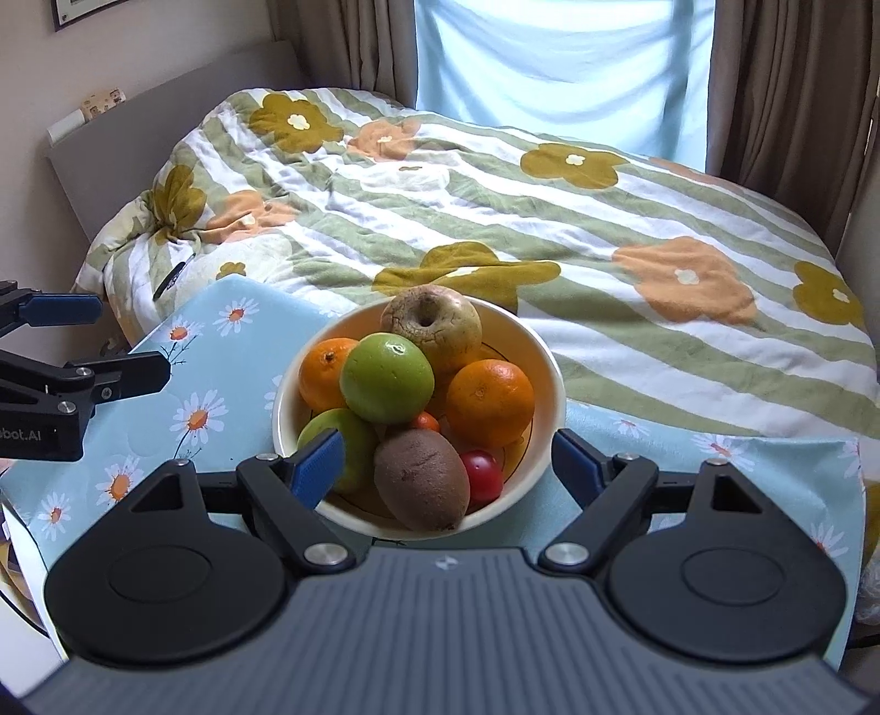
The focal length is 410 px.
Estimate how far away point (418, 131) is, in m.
1.128
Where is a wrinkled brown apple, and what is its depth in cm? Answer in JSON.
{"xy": [431, 324], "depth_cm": 27.6}
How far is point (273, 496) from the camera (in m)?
0.075
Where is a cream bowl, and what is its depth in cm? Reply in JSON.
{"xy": [545, 351], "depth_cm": 28.6}
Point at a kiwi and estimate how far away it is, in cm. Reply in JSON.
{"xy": [421, 479], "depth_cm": 20.2}
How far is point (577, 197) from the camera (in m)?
0.844
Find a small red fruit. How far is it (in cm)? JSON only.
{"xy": [483, 476], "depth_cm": 23.1}
